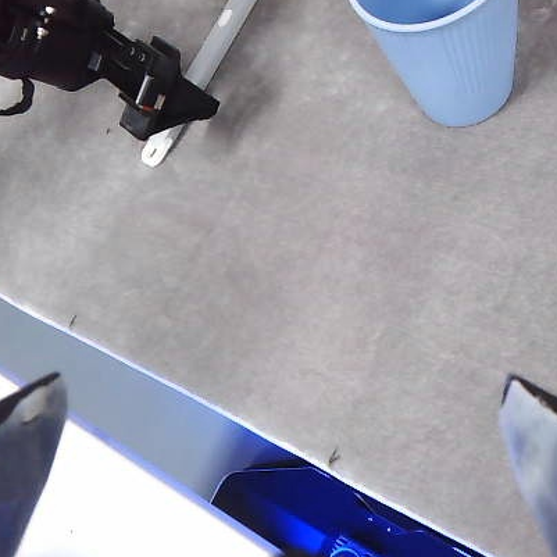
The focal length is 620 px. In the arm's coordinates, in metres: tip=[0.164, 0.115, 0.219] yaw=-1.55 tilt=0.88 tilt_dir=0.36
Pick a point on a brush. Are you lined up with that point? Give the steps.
Brush: pixel (220, 28)
Going straight down, the gripper lands at: (438, 493)
Error right in the picture ≈ -0.129 m
Error up in the picture ≈ 0.335 m
Picture right, in the arm's axes = (cos(yaw), sin(yaw)) = (cos(-1.55), sin(-1.55)) = (0.021, -1.000)
Picture up, in the arm's axes = (-sin(yaw), cos(yaw)) = (1.000, 0.021)
Move = error right * picture right + error up * picture up = -0.129 * (0.021, -1.000) + 0.335 * (1.000, 0.021) = (0.332, 0.136) m
Goal = tip + move = (0.164, 0.115) + (0.332, 0.136) = (0.496, 0.251) m
Distance to move = sqrt(0.332^2 + 0.136^2) = 0.359 m
Lined up (within 0.02 m)? 0.359 >= 0.02, so no
